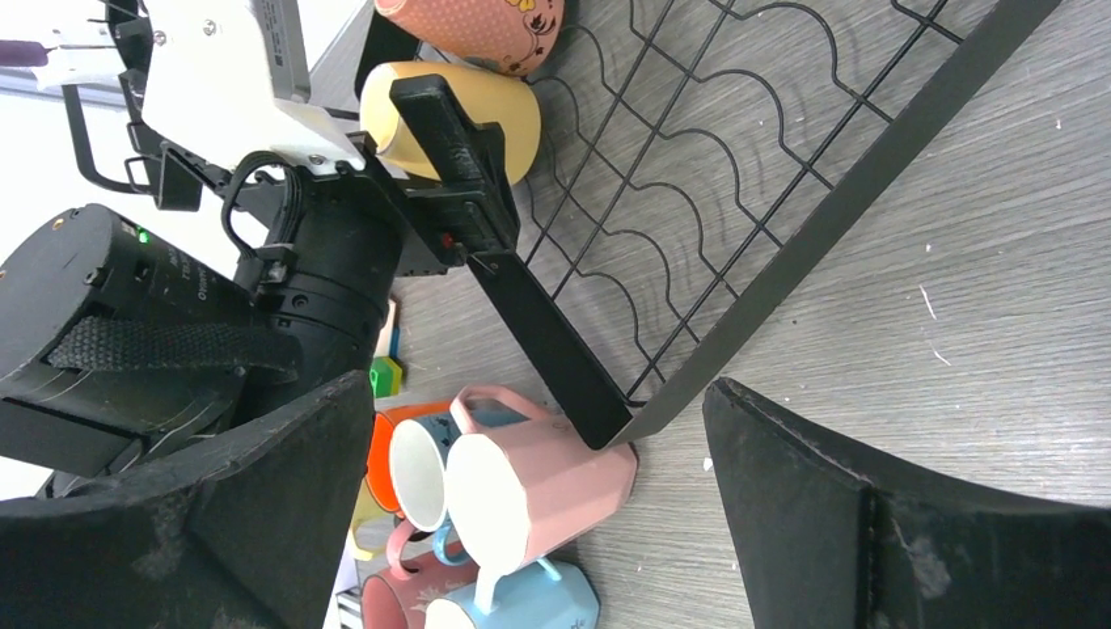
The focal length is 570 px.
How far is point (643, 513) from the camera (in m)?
0.392
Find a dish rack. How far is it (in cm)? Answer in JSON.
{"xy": [742, 114], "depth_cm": 31.7}
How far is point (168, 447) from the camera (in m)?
0.181
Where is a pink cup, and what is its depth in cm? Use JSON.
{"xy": [533, 488], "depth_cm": 31.5}
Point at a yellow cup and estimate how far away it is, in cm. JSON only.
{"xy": [495, 97], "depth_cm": 37.4}
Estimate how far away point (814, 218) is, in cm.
22.6
